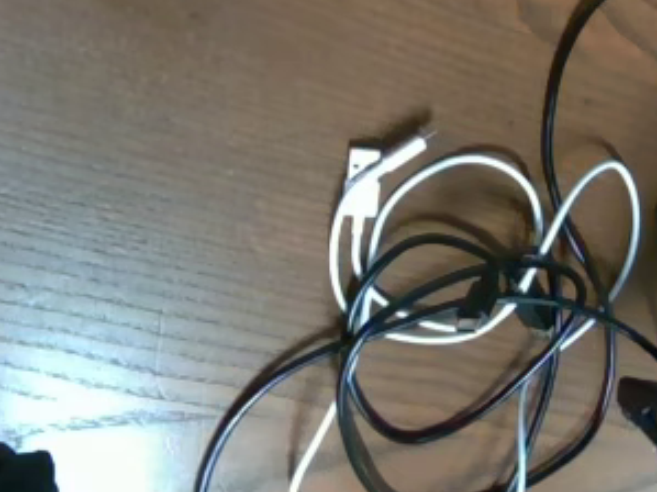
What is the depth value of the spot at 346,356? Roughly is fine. The camera is 0.30m from the spot at 346,356.
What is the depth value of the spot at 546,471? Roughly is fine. The camera is 0.36m from the spot at 546,471.
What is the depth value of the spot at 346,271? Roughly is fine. The camera is 0.29m from the spot at 346,271.
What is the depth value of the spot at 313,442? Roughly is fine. The camera is 0.31m from the spot at 313,442.
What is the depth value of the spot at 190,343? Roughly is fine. The camera is 0.28m from the spot at 190,343.
